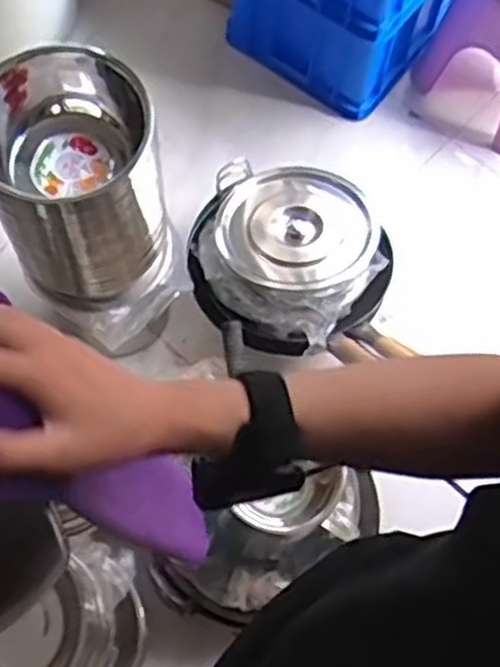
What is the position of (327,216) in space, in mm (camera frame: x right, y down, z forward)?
(146, -220, 1526)

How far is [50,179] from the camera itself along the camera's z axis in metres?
1.181

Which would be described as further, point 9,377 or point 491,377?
point 491,377

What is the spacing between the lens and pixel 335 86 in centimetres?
188.0

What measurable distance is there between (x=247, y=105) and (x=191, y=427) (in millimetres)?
1581

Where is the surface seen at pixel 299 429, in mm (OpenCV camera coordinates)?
(29, 57, 459)

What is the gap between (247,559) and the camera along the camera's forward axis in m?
1.322

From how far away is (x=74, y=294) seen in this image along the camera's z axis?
1.326m

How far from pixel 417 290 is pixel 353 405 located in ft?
5.445

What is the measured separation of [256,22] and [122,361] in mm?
837

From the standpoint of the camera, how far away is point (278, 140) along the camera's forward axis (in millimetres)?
1963

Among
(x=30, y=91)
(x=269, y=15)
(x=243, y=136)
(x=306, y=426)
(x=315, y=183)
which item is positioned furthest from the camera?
(x=243, y=136)

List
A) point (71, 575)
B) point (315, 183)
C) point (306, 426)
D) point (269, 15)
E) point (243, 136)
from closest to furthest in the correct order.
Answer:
point (306, 426), point (71, 575), point (315, 183), point (269, 15), point (243, 136)

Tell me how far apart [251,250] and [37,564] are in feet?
3.486

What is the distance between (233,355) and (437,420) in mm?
1040

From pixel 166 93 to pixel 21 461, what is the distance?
1685 mm

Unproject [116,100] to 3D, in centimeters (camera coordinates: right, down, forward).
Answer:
(-19.0, -32.8, 113.7)

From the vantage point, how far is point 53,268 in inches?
49.77

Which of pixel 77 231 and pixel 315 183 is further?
pixel 315 183

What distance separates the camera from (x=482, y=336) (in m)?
2.117

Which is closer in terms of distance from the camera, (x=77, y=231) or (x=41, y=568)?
(x=41, y=568)

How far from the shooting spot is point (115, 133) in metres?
1.195

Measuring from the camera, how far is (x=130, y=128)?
115.8cm
